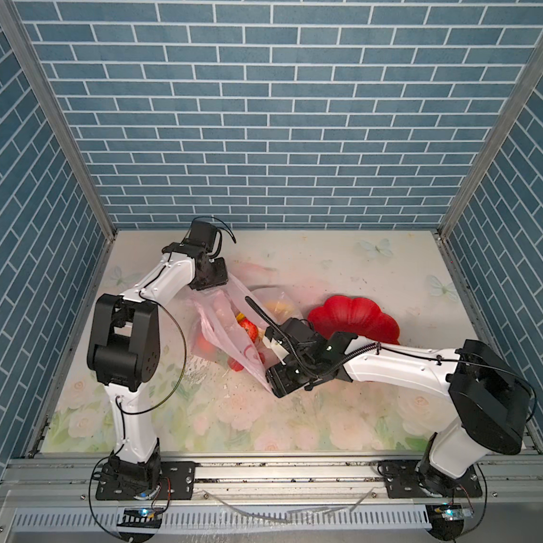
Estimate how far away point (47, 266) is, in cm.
92.0
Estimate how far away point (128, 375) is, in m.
0.53
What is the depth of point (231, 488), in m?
0.74
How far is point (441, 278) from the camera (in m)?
1.12
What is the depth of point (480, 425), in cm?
45.4
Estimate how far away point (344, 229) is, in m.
1.29
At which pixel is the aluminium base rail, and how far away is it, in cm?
(233, 499), 73.8 cm
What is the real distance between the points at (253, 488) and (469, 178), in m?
1.05
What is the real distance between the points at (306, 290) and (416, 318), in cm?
33.0
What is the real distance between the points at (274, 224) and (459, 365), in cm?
85.7
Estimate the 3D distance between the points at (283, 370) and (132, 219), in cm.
79.4
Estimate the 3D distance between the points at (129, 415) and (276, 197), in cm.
79.2
